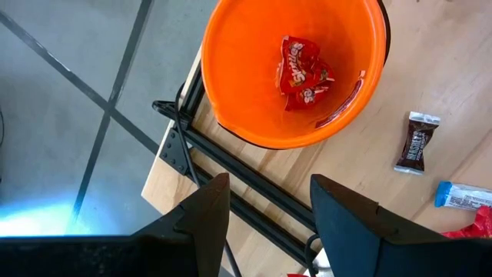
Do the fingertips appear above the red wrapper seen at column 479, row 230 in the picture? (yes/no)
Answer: yes
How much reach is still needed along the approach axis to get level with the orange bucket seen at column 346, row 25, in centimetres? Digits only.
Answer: 17.0
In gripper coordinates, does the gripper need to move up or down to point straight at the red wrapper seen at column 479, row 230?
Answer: down
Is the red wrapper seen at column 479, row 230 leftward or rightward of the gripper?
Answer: right
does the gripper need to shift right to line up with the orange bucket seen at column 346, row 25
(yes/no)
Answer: yes
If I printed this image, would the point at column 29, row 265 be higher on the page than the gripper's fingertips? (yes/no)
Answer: no
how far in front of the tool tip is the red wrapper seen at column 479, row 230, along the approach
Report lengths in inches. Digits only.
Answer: 5.1
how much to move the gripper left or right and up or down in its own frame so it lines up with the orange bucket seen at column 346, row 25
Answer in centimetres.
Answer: right 8.5, then up 7.9
